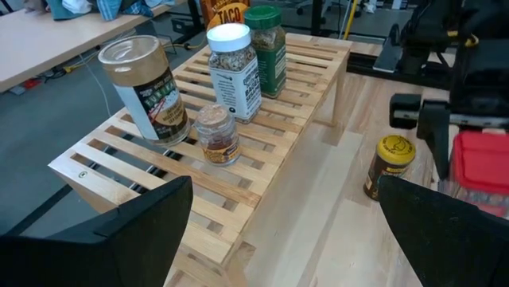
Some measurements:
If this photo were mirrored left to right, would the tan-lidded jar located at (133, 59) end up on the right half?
yes
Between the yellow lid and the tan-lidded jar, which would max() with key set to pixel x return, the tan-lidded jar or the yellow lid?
the yellow lid
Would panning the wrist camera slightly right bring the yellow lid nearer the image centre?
yes
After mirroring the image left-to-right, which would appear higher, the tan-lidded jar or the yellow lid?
the tan-lidded jar
